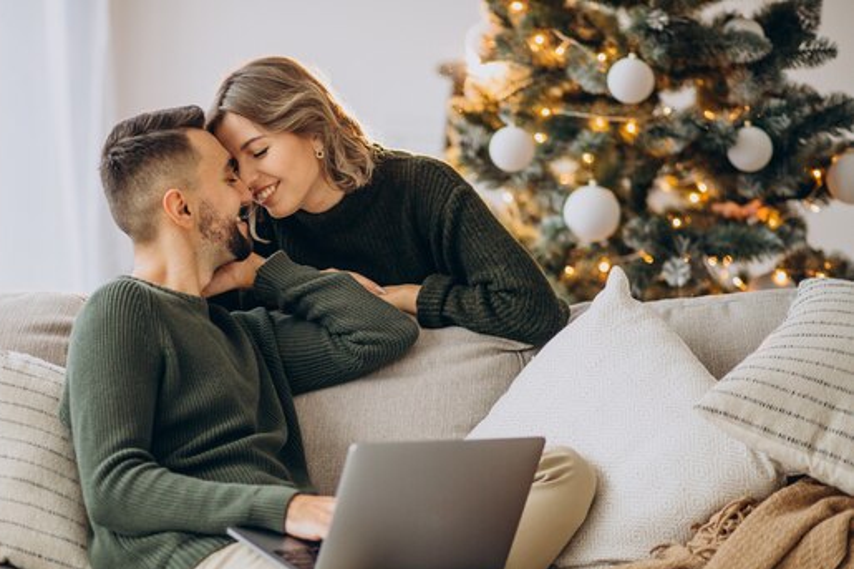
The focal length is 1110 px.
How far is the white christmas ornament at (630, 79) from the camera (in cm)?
308.2
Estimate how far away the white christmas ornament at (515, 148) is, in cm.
313.7
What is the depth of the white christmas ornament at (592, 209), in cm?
310.0
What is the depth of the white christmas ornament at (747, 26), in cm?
309.4
